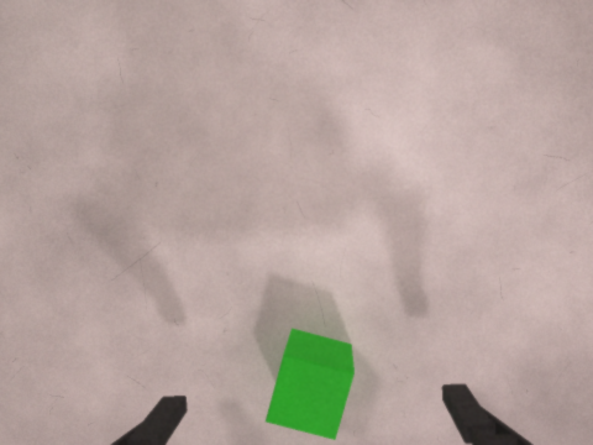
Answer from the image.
| line length the point at [509, 84] to the block at pixel [311, 385] | 0.150 m |
| depth at the point at [509, 84] | 0.151 m |
| distance camera to the block at pixel [311, 385] | 0.141 m |
| measured depth of the point at [512, 320] | 0.159 m |
